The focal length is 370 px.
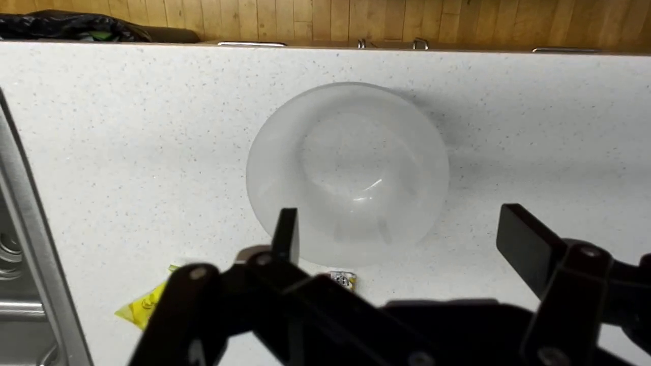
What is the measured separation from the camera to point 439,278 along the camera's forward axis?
0.52 meters

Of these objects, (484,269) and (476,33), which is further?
(476,33)

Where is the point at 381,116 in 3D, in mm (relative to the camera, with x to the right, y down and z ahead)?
(59, -69, 413)

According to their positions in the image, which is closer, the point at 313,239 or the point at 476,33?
the point at 313,239

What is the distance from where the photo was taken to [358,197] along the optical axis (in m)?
0.47

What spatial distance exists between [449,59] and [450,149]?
4.09 inches

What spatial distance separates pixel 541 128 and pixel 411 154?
0.543 ft

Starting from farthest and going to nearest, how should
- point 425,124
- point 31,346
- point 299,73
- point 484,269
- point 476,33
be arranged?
1. point 476,33
2. point 31,346
3. point 484,269
4. point 299,73
5. point 425,124

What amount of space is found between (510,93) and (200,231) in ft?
1.36

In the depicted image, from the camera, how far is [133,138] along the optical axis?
44.1 centimetres

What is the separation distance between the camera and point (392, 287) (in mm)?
524

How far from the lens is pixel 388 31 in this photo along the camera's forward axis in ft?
3.91

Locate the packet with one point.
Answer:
[343,278]

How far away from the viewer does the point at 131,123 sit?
434mm

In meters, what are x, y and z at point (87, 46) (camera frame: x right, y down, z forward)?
(-0.261, -0.143, 0.400)

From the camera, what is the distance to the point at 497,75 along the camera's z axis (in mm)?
408

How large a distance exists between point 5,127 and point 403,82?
463 millimetres

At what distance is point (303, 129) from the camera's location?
41.3 cm
